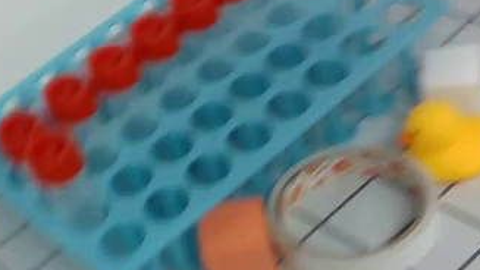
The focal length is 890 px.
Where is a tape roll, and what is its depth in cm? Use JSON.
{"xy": [386, 165], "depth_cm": 51.0}
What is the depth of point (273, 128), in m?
0.50
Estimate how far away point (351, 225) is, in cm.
49.7
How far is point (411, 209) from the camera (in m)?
0.49
